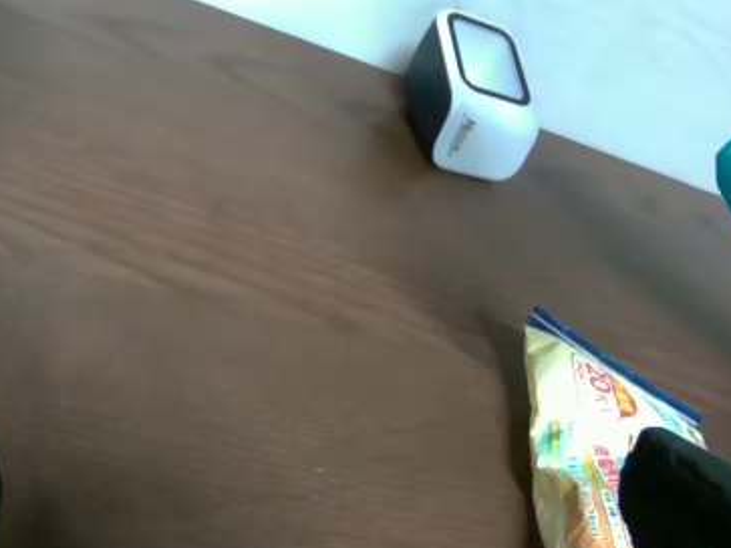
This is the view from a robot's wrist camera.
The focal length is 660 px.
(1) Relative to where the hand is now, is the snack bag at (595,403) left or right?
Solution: Right
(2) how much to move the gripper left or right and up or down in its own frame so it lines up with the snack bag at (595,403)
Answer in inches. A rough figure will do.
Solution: 6 inches right, 6 inches down
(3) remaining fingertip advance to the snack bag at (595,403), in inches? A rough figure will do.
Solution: 7 inches
